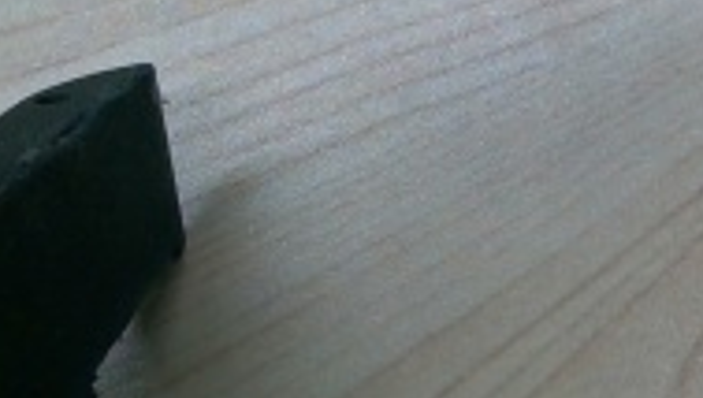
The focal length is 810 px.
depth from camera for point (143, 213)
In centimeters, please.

About 8 cm

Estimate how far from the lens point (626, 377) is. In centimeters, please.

About 9 cm

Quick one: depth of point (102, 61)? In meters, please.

About 0.11 m

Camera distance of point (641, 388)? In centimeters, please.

About 9 cm

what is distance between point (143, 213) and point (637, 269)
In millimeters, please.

About 54 mm

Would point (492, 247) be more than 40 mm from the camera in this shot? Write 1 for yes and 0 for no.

1

